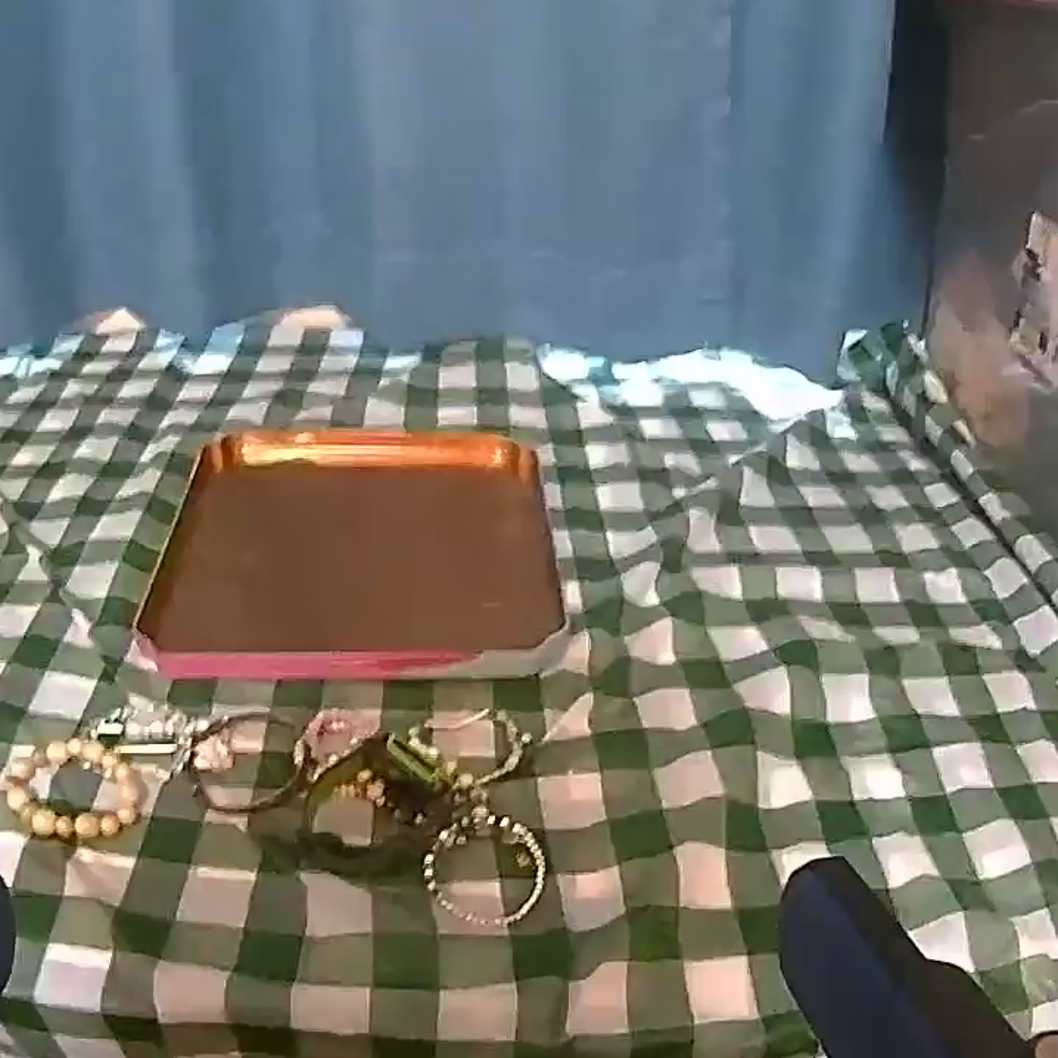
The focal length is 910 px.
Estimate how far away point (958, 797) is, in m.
0.407
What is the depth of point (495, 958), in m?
0.361
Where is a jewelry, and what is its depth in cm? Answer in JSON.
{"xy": [28, 768], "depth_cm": 44.0}
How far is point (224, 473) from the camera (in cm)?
66.7
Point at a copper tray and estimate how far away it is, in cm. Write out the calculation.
Position in the image: (323, 554)
Edge pixels: (162, 554), (553, 554)
Apparent span = 553 − 162 = 391 px
True span ≈ 25.5 cm
Depth = focal length × true span ÷ apparent span = 910 × 25.5 ÷ 391 = 59.3 cm
